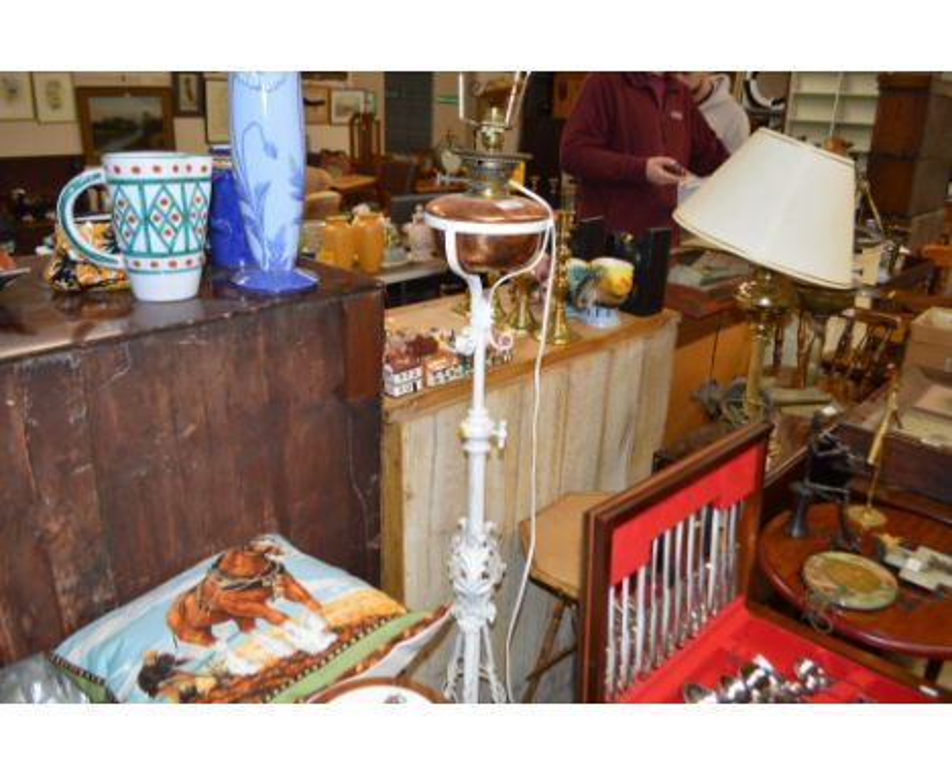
The brass candlestick at x=875, y=462 is at a depth of 1.81 m.
For the blue pottery vase at x=269, y=177 versus the spot at pixel x=507, y=495, the deeper object is the spot at pixel x=507, y=495.
The cutlery canteen box at x=700, y=592 and the cushion with horse print at x=245, y=633 differ in depth, and the closer of them is the cushion with horse print.
Relative to the camera, the spot at pixel x=33, y=470 sits at a depth of 1.21 m.
